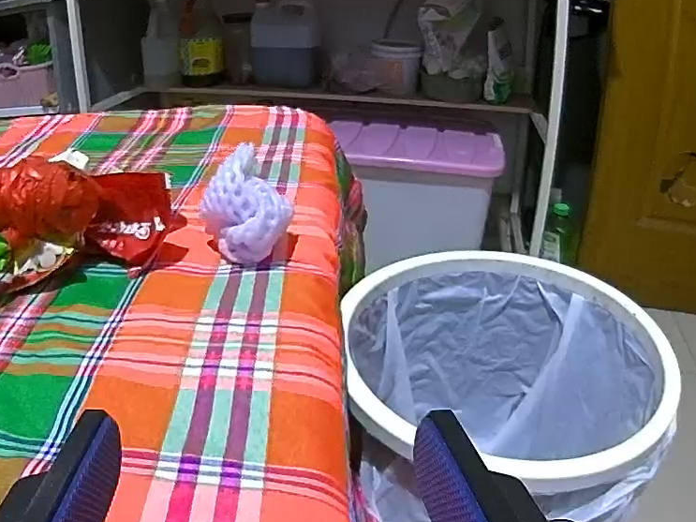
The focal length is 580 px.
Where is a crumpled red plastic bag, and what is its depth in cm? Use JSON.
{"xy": [9, 201], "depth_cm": 32.3}
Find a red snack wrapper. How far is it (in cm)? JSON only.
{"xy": [131, 216], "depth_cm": 37.3}
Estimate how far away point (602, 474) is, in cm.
24.8
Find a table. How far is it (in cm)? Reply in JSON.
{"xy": [248, 398], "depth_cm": 25.5}
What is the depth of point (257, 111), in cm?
66.1
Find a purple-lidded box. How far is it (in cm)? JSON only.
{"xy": [422, 183], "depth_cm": 111.6}
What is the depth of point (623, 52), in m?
0.918
